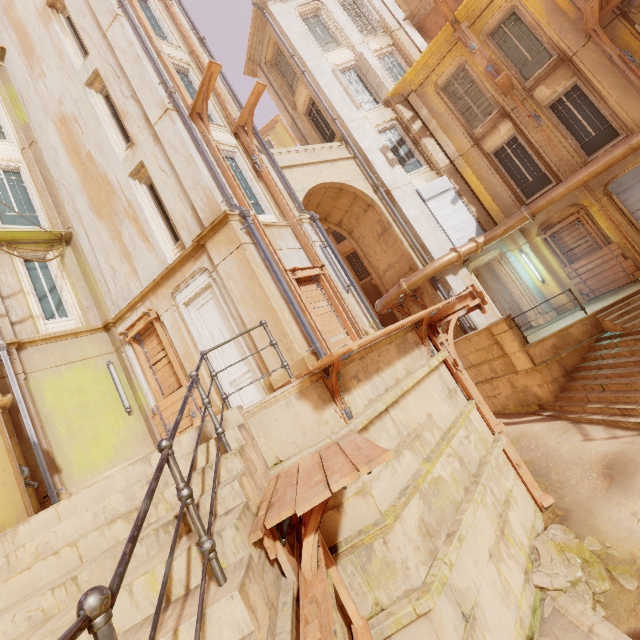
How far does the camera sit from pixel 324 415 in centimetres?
460

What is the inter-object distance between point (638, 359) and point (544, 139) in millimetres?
8672

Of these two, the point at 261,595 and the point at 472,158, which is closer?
the point at 261,595

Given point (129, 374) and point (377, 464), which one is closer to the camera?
point (377, 464)

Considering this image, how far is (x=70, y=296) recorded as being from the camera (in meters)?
10.4

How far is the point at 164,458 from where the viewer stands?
6.91 ft

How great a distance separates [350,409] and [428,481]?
1.78 m

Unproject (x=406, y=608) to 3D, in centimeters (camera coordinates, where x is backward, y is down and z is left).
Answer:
(-393, 354, -106)

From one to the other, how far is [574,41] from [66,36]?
58.2 feet

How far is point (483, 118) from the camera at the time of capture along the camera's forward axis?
44.5ft

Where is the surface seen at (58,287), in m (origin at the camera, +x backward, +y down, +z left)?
(-10.42, -1.06, 8.52)

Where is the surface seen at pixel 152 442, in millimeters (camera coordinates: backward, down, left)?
(-9438, 3613, 4940)

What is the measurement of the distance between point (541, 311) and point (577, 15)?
1027 cm

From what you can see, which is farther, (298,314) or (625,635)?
(298,314)

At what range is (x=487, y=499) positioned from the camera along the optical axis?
586cm

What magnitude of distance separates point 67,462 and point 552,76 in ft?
65.6

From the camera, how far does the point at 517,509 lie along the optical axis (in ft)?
20.7

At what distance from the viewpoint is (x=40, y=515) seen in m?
3.96

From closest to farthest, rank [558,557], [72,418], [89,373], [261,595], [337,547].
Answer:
[261,595] → [337,547] → [558,557] → [72,418] → [89,373]

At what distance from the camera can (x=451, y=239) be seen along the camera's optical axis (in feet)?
44.3

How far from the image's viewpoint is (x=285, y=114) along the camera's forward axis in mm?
17719

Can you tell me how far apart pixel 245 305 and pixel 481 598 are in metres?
6.97

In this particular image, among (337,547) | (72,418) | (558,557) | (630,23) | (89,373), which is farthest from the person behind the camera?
(630,23)
